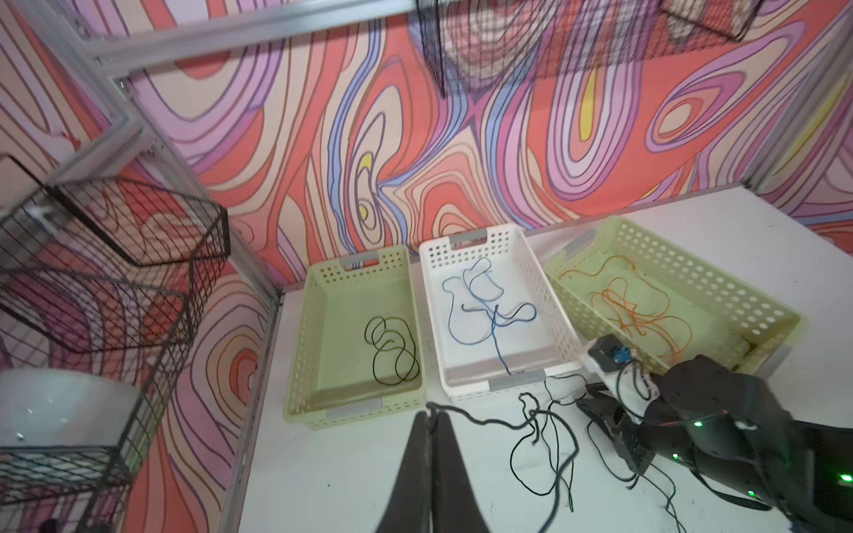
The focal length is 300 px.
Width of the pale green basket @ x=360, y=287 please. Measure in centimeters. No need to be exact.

22 cm

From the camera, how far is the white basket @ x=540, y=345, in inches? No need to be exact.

21 in

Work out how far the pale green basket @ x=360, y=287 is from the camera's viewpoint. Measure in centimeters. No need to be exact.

66 cm

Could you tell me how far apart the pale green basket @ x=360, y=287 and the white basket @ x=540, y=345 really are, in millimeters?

385 mm

